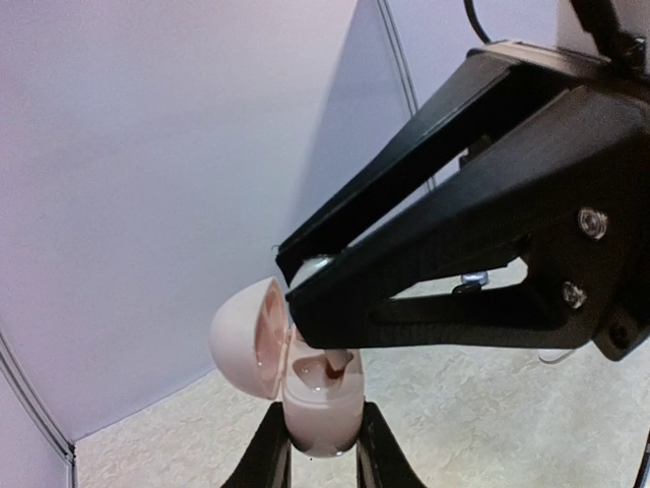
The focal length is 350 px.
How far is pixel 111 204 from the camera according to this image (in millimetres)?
556

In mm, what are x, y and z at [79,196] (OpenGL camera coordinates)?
(-438, 78, -519)

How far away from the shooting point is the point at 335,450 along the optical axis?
7.4 centimetres

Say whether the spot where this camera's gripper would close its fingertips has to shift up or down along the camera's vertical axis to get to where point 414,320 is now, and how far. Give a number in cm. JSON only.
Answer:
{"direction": "up", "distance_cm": 3.6}

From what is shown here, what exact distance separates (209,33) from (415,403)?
2.621 feet

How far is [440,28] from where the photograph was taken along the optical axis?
0.824 m

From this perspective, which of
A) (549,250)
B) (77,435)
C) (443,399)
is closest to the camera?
(549,250)

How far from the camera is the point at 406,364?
1.764 ft

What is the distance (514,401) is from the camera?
0.382m

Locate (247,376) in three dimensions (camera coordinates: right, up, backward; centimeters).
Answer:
(-1.7, -3.1, -7.5)

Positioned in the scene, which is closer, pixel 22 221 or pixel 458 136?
pixel 458 136

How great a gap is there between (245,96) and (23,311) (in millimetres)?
627

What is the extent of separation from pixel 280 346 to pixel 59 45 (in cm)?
72.5

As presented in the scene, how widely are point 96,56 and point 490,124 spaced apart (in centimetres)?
71.3

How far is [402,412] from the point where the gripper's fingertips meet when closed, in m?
0.409

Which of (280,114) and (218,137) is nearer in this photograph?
(218,137)

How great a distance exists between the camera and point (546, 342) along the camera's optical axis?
0.070 meters

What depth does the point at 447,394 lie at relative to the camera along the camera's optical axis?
17.31 inches

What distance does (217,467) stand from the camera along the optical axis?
0.407 m

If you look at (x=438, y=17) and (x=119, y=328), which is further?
(x=438, y=17)

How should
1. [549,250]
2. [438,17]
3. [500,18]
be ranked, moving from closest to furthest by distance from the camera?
[549,250]
[500,18]
[438,17]

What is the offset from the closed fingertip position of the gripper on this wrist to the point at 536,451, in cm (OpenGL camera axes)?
(24.6, -19.1, -20.1)

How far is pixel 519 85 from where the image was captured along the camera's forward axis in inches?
2.74

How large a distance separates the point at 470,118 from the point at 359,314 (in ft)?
0.169

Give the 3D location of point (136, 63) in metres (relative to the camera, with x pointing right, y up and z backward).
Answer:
(-0.363, 0.345, -0.552)

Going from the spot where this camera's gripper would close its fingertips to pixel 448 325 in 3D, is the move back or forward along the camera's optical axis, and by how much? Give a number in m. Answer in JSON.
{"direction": "back", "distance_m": 0.022}

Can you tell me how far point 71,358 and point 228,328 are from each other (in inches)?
25.85
